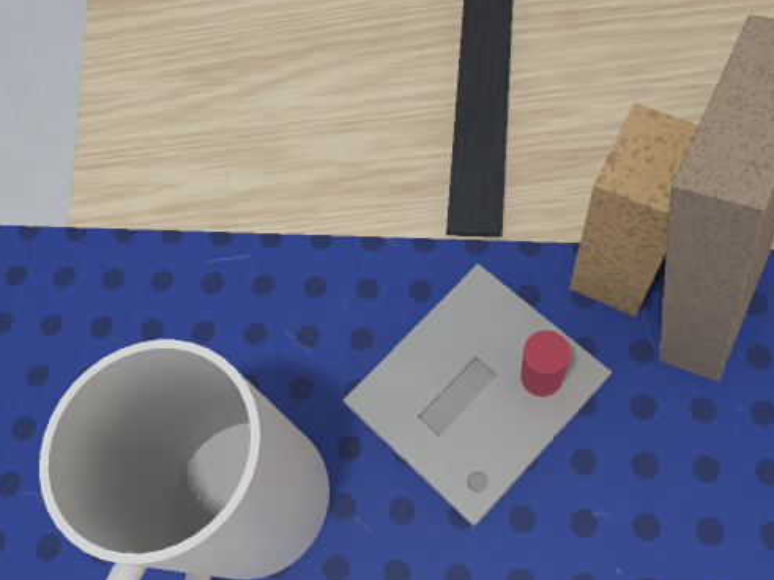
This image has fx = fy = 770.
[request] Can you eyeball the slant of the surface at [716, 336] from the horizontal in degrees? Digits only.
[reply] 90
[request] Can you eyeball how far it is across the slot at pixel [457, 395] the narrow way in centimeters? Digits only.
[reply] 1.3
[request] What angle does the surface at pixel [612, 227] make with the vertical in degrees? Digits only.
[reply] 0
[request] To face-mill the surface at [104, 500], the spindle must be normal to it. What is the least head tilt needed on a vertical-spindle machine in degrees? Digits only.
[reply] 90
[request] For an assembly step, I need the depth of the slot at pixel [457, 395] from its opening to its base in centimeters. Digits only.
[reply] 0.4
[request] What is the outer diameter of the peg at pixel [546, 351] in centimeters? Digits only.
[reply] 2.0
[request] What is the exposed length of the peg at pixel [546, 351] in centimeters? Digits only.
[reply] 3.6
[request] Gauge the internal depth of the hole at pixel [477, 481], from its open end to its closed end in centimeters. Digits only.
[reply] 0.4
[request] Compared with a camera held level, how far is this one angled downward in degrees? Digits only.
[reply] 66
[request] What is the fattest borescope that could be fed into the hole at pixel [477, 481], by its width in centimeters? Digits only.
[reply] 0.9
